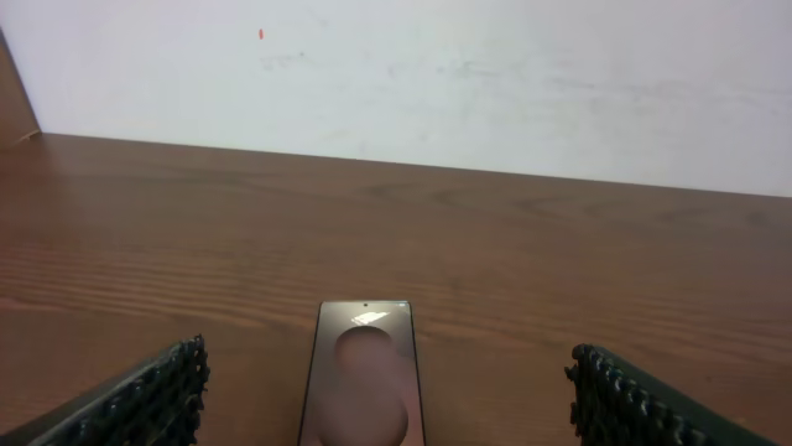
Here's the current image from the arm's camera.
[request] the phone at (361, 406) less than 40 cm from the end effector fingertips
[reply] Yep
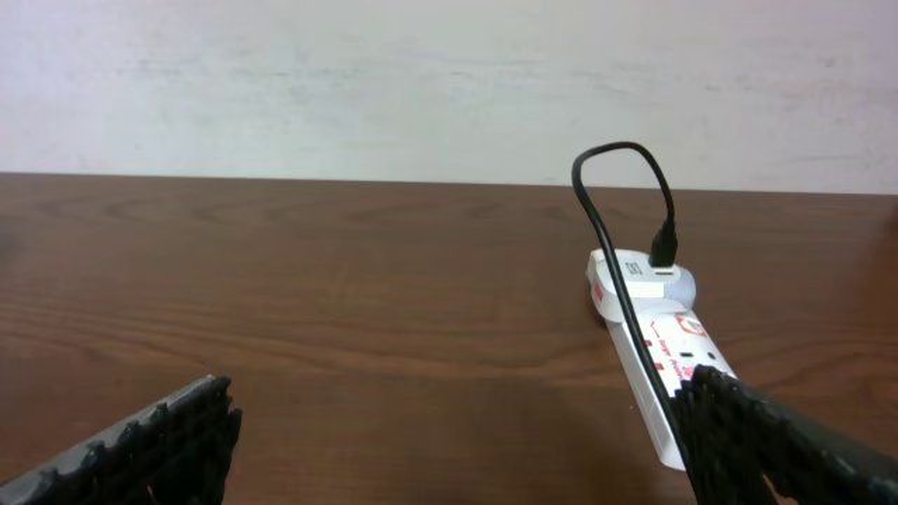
[request] the white adapter less than 40 cm from the end effector fingertips
[reply] Yep
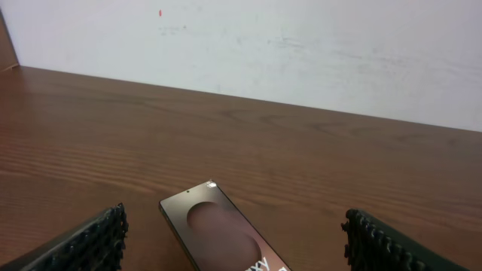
[request] the phone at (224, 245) less than 32 cm from the end effector fingertips
[reply] Yep
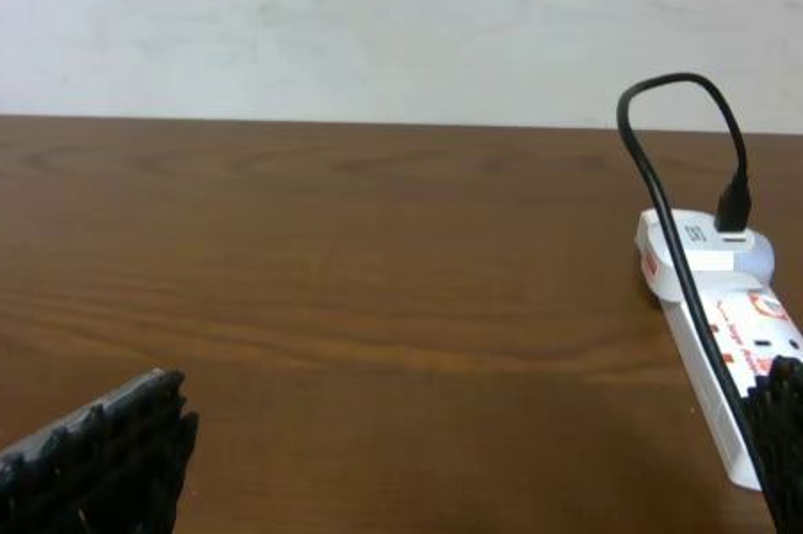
[request] the white adapter less than 50 cm from the end effector fingertips
[reply] Yep
